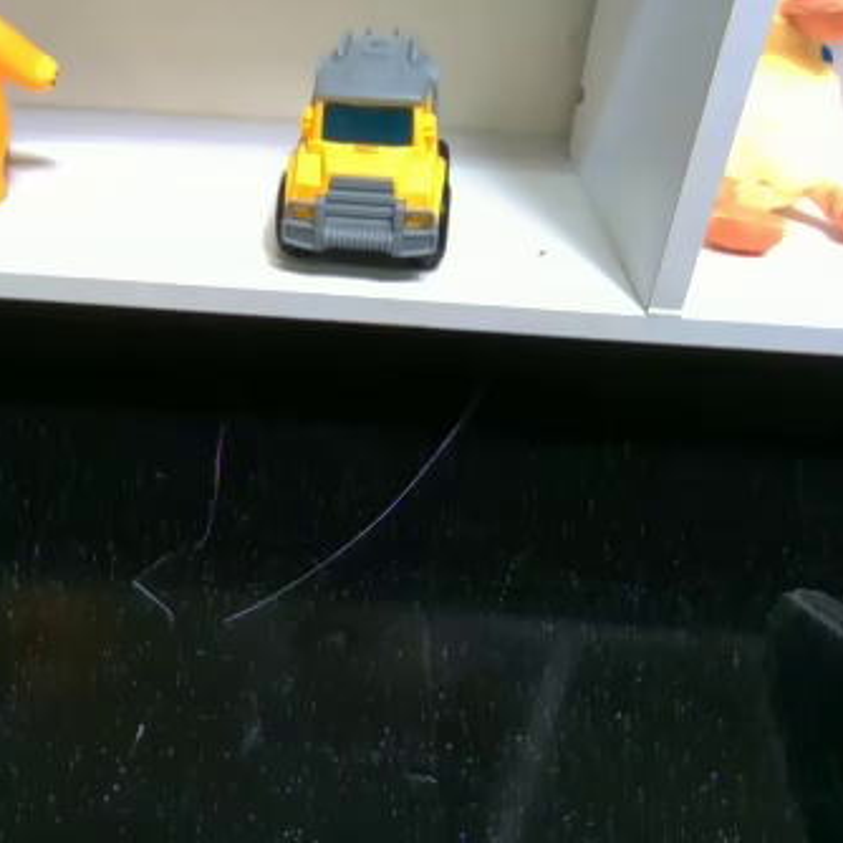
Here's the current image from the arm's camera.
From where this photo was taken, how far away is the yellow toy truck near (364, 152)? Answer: Its depth is about 11.2 in.
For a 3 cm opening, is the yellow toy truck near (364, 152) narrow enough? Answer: No.
